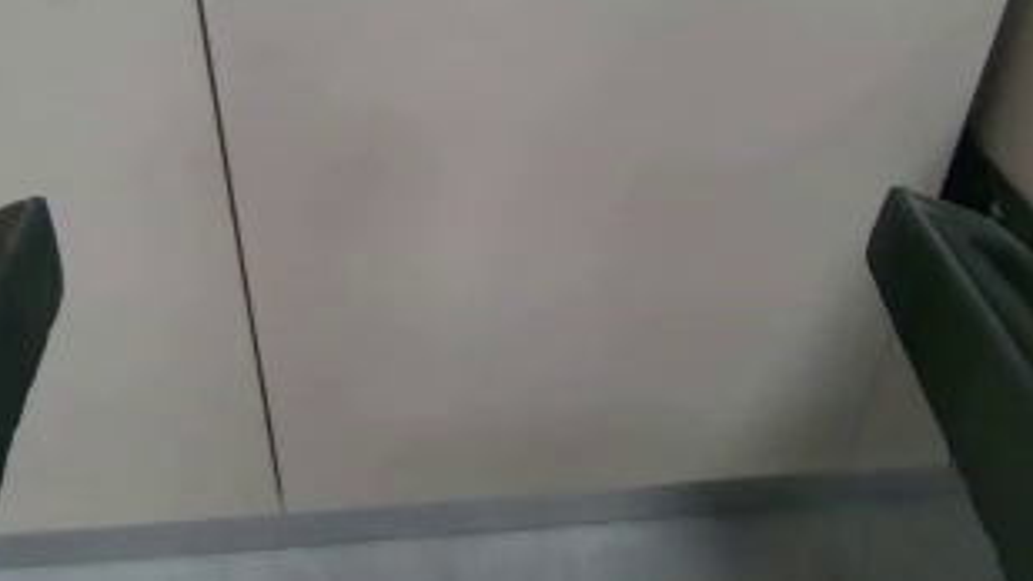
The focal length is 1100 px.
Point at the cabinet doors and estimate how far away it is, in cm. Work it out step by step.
Pixel: (493, 65)
Endpoints: (222, 88), (971, 88)
Span in the image = 971 - 222 = 749 px
Actual span ≈ 38.6 cm
Distance from the camera = focal length * actual span / span in the image = 1100 * 38.6 / 749 = 56.7 cm
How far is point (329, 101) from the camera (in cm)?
52.8
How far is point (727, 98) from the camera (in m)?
0.554
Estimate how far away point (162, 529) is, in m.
0.808
